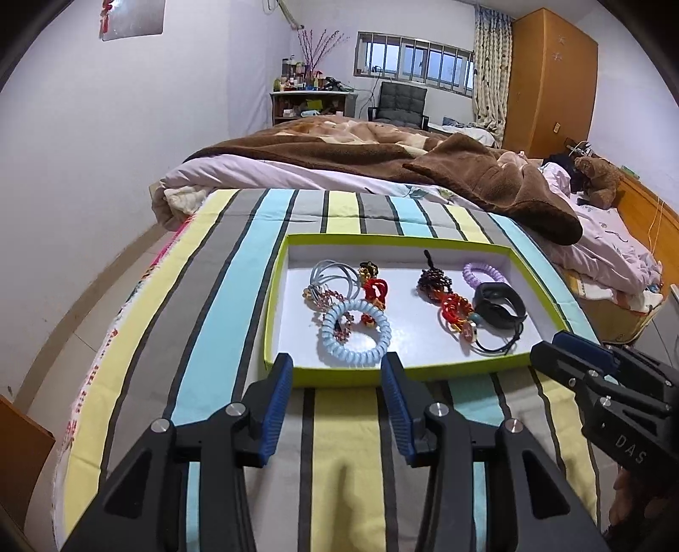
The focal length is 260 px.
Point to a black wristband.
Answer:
[500, 304]

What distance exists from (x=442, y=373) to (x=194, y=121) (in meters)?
1.750

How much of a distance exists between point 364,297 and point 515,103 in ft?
8.361

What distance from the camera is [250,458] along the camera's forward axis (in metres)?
0.064

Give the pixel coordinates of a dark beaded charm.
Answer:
(433, 278)

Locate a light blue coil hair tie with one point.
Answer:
(355, 333)

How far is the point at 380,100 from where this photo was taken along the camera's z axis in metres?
1.992

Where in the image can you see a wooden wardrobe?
[548,77]

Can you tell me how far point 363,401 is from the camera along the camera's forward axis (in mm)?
172

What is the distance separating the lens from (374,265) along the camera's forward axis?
0.845ft

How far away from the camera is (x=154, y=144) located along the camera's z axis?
946 mm

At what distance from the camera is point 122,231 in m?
0.937

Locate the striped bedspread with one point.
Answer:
(204, 297)

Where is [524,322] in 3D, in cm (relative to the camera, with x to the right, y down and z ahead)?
(20.8, 3.3, 23.1)

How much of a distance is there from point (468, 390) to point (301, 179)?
1.789ft

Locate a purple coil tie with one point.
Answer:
(484,274)

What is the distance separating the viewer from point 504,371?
0.189m

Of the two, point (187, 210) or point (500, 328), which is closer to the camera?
point (500, 328)

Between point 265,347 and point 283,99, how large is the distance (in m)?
2.657

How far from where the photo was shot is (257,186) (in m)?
0.561

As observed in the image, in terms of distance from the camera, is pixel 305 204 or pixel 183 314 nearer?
pixel 183 314

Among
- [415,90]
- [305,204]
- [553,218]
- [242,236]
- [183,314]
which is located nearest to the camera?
[183,314]

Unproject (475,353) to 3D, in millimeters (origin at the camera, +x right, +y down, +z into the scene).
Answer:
(123, 53, 202)
